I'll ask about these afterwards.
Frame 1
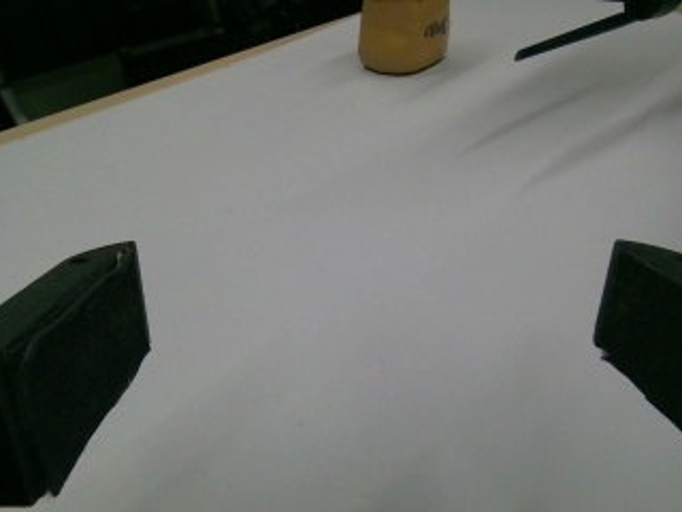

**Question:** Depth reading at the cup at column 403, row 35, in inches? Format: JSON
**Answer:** {"answer_in": 15.1}

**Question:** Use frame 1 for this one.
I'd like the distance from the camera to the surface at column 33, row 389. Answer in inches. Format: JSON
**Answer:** {"answer_in": 2.4}

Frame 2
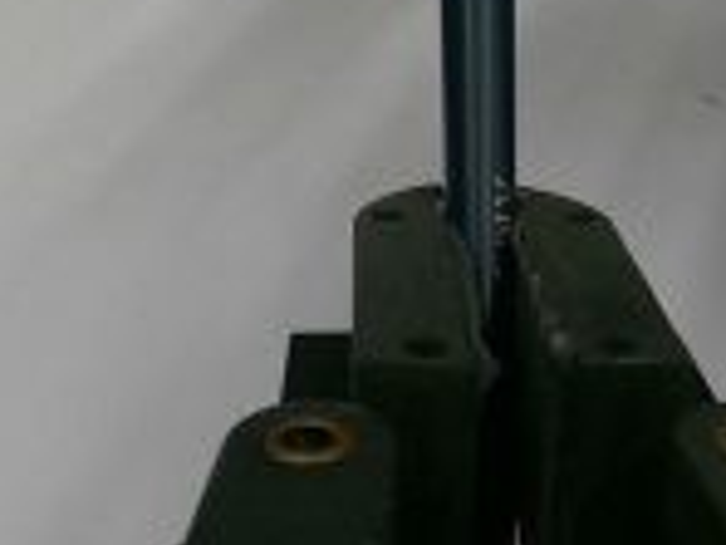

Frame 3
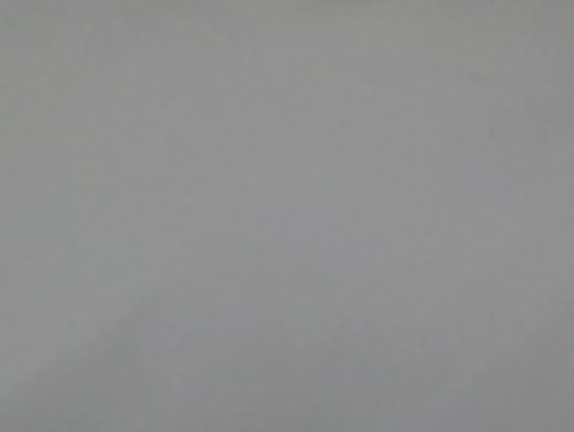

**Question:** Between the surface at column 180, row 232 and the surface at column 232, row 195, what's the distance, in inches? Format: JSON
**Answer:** {"answer_in": 0.8}

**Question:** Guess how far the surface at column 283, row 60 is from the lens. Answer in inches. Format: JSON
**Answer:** {"answer_in": 10.6}

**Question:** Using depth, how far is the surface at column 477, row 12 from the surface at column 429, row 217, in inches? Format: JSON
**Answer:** {"answer_in": 4.4}

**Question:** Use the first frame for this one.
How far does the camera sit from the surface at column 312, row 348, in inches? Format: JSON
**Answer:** {"answer_in": 7.0}

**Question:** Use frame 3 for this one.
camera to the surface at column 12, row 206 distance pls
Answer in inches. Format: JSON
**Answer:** {"answer_in": 8.6}

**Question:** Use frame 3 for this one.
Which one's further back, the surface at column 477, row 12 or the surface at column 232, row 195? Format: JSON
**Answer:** {"answer": "surface at column 477, row 12"}

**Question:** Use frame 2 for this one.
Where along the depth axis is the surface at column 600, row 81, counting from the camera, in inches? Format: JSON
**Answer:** {"answer_in": 8.8}

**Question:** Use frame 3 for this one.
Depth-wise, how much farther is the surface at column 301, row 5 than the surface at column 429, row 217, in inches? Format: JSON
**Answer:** {"answer_in": 3.2}

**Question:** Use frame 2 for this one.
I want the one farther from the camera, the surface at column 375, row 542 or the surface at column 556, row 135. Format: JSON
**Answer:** {"answer": "surface at column 556, row 135"}

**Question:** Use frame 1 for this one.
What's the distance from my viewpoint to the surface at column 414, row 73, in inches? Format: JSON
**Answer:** {"answer_in": 16.0}

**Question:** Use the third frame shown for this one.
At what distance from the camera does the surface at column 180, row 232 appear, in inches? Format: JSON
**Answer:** {"answer_in": 8.3}

